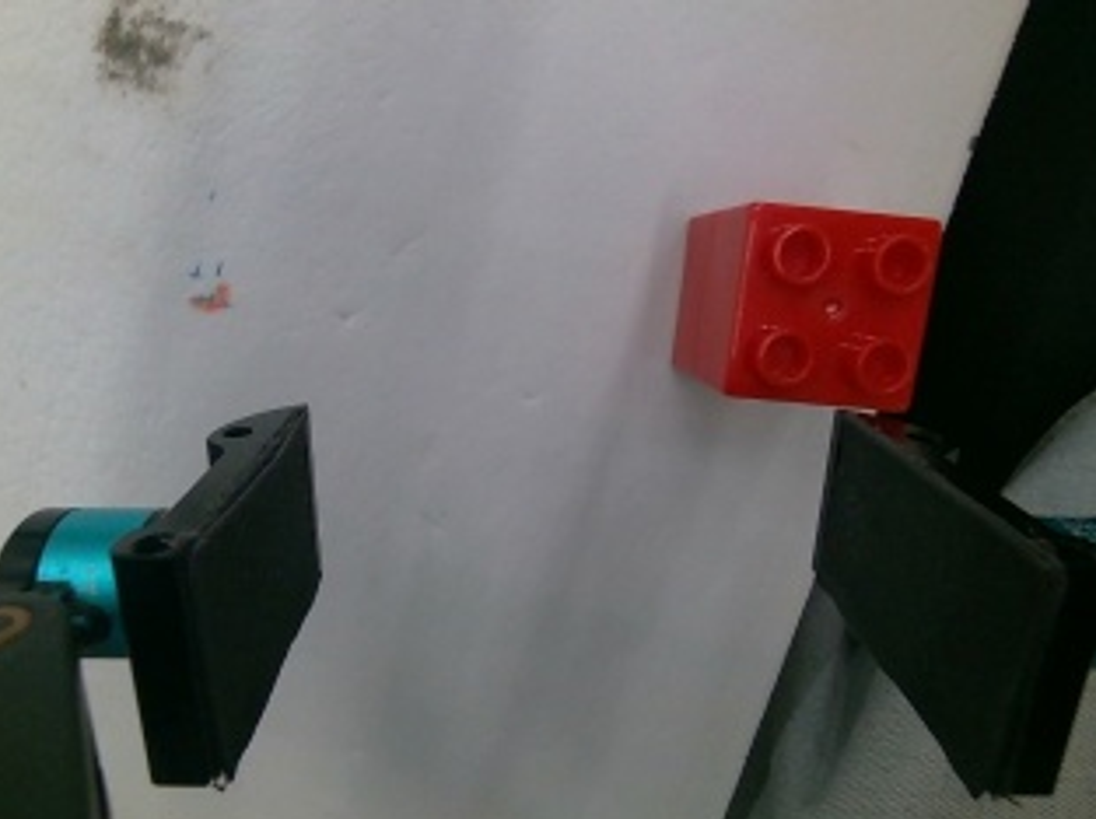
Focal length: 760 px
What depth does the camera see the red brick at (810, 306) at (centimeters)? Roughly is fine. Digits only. 12
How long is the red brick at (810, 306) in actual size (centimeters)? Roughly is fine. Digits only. 5
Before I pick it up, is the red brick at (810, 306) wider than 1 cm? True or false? True
